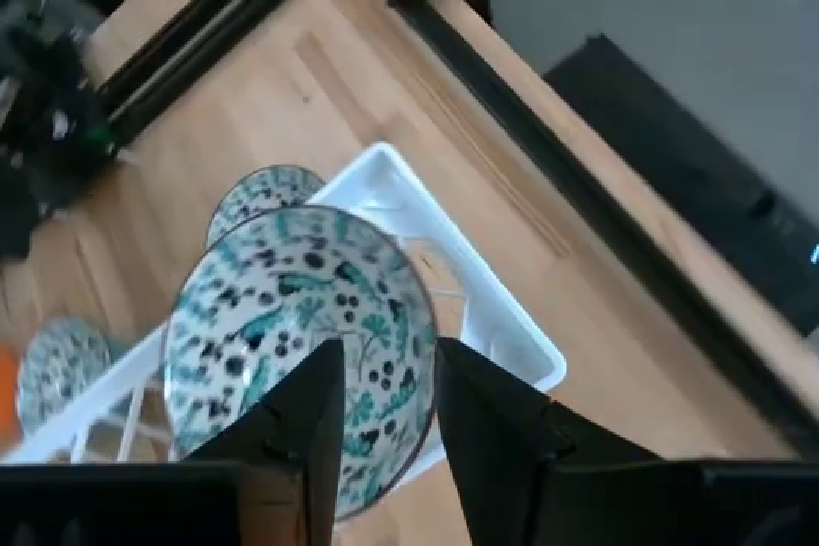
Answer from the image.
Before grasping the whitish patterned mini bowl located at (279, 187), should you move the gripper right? no
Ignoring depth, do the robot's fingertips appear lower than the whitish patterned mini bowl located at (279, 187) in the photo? yes
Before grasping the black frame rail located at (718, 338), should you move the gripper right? yes
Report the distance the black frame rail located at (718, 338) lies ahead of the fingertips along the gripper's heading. roughly 16.8 cm
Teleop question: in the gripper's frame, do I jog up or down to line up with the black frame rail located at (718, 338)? down
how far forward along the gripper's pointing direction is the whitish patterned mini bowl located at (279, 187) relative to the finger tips roughly 26.9 cm
